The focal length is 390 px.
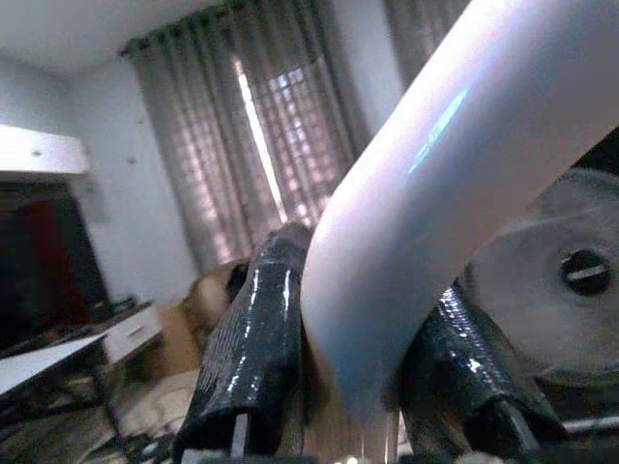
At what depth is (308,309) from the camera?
64mm

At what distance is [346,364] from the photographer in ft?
0.211

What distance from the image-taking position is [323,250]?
2.49 inches

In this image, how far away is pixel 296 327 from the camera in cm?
6.2

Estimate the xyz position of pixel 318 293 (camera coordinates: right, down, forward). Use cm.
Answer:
(0.1, 1.1, 6.3)

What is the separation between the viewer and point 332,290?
6.2 centimetres

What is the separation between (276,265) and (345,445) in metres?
0.032

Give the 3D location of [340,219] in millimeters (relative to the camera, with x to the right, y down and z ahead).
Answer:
(5, -1, 62)

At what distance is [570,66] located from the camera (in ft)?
0.233

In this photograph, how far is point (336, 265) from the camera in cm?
6.1

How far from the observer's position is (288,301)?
6.4 cm

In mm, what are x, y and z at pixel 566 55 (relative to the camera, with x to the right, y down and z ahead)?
(46, -30, 71)

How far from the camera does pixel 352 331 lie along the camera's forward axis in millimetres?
63
